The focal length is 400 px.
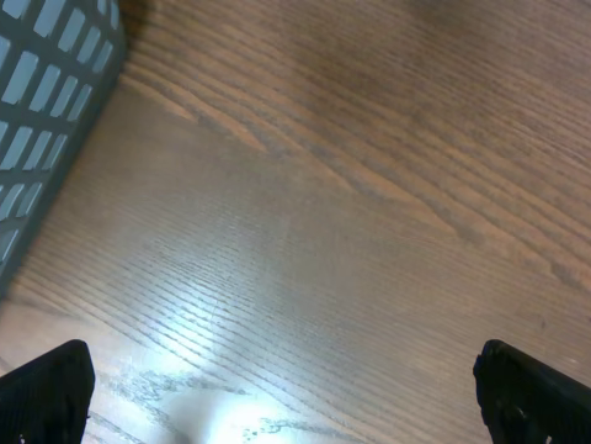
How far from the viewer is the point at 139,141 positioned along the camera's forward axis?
1.017ft

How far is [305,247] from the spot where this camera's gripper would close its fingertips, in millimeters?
222

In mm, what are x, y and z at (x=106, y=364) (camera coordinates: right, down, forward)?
(-154, 116, 318)

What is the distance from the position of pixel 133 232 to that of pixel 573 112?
1.167ft

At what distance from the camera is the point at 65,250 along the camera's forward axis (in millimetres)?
313

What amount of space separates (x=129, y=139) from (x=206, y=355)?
18.2 centimetres

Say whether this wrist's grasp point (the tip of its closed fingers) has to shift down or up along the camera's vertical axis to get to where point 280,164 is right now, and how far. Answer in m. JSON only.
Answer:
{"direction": "up", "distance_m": 0.079}

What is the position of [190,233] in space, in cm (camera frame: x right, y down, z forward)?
(-8.4, 0.9, 31.4)

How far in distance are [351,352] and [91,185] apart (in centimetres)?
24.6

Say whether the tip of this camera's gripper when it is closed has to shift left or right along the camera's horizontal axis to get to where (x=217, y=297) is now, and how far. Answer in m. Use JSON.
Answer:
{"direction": "left", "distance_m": 0.058}

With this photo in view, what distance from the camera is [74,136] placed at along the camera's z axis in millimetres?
278

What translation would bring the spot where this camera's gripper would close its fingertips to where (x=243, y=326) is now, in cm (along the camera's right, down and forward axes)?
(-3.7, 4.9, 22.4)

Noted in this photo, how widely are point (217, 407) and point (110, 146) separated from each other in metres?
0.227

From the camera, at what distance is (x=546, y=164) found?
0.317 meters

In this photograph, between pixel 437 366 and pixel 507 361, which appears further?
pixel 437 366

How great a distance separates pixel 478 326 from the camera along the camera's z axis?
1.056 feet

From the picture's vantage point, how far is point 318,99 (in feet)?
1.020

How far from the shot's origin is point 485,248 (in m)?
0.319

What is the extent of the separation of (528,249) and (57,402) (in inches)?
13.13

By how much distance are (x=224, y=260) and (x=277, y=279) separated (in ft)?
0.146

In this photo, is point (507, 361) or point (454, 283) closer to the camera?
point (507, 361)

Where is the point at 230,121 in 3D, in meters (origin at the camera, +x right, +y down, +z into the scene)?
(-0.051, -0.078, 0.311)

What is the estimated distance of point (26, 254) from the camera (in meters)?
0.312

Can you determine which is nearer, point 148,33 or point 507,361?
point 507,361

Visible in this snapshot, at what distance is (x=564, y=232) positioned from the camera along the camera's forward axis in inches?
12.58
